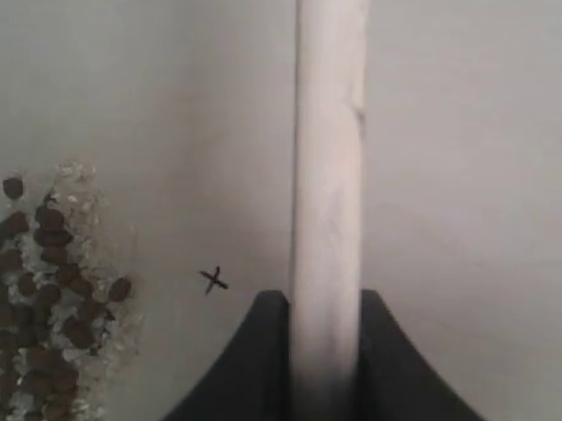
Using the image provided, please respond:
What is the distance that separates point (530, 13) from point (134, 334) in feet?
0.488

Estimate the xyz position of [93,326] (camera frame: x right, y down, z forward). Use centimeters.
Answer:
(-6.0, 3.7, 21.1)

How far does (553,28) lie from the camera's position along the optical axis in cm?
12.7

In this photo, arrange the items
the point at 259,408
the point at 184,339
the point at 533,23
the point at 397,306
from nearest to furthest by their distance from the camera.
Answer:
the point at 259,408, the point at 533,23, the point at 397,306, the point at 184,339

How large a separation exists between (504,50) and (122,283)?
0.134 m

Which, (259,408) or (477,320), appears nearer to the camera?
(259,408)

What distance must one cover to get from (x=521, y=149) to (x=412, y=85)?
29mm

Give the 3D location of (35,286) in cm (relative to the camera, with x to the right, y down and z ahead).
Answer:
(-8.4, 2.6, 22.6)

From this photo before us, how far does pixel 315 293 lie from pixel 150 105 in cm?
12.5

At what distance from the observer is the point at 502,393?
141mm

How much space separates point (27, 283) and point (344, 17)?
18.0cm

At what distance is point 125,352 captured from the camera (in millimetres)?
209

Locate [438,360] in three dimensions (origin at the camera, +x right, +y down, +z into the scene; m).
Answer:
(0.037, 0.035, 0.149)

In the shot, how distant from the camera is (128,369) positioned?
0.209 m

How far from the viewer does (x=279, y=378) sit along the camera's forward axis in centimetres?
9.3

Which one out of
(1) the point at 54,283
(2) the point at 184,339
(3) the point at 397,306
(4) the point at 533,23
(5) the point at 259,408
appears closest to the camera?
(5) the point at 259,408

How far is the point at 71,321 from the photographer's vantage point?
0.705ft

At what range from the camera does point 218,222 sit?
0.606ft

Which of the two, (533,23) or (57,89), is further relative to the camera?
(57,89)

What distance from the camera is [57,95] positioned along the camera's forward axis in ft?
0.728

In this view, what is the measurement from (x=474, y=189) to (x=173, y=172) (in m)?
0.093

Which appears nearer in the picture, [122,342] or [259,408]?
[259,408]

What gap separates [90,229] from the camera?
21.3cm
